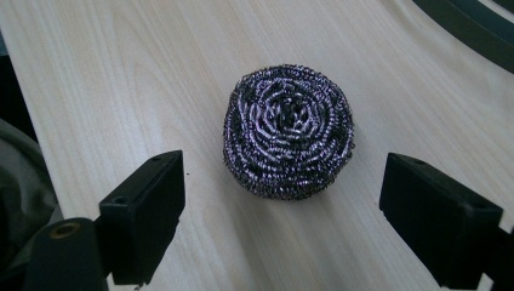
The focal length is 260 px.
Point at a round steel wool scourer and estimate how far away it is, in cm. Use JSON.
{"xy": [287, 130], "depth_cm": 10.5}
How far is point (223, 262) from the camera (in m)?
0.133
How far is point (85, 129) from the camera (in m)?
0.150
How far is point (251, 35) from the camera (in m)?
0.159
